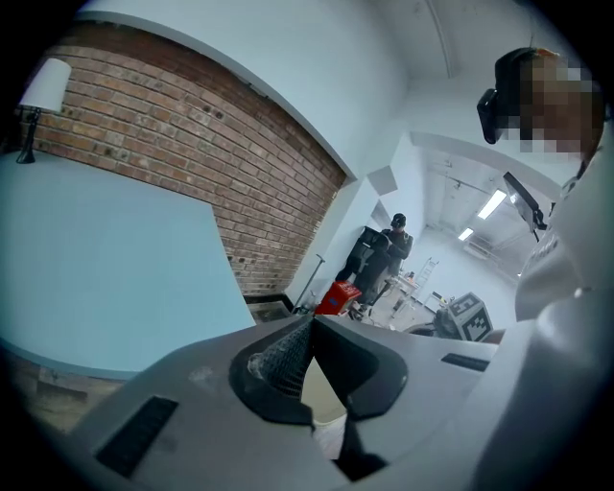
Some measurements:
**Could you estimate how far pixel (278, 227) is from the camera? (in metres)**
1.08

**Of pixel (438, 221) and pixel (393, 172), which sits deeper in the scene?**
pixel (438, 221)

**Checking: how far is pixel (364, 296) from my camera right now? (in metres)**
1.48

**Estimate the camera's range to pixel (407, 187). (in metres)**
2.06

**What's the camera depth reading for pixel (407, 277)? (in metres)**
2.92

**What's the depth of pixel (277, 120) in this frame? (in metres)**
0.69

